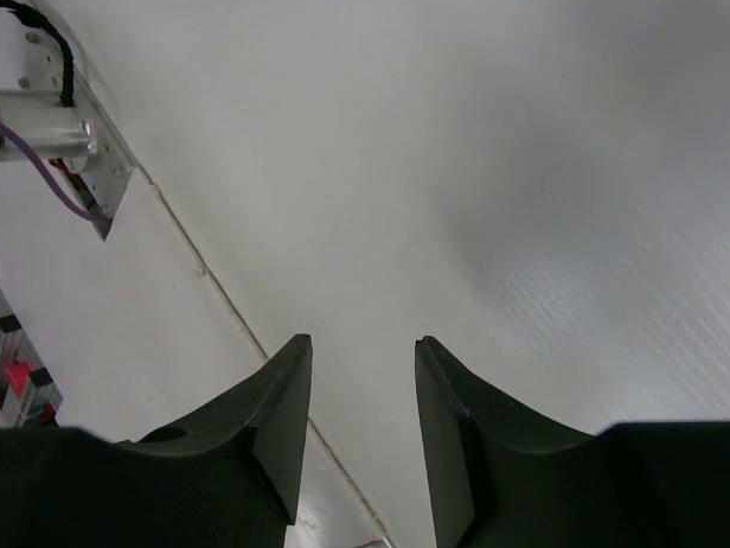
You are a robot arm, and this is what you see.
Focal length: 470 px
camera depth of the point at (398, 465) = 36.1 cm
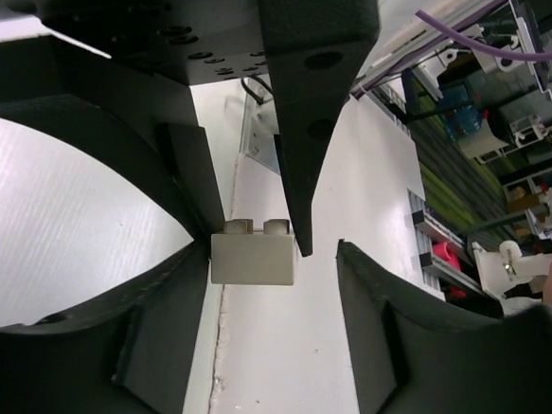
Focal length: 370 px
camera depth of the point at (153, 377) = 9.1 cm
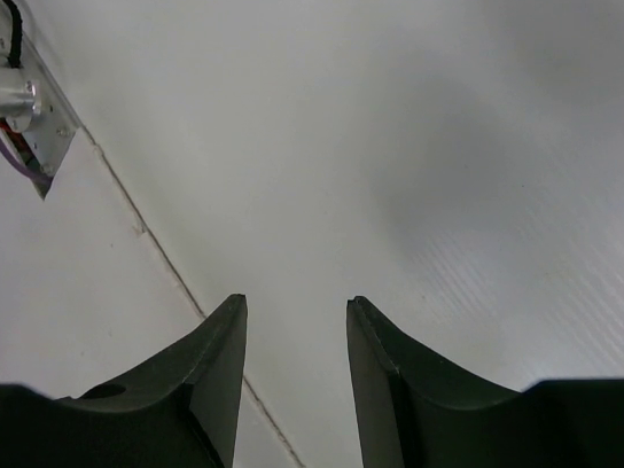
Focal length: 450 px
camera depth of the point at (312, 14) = 28.7 cm
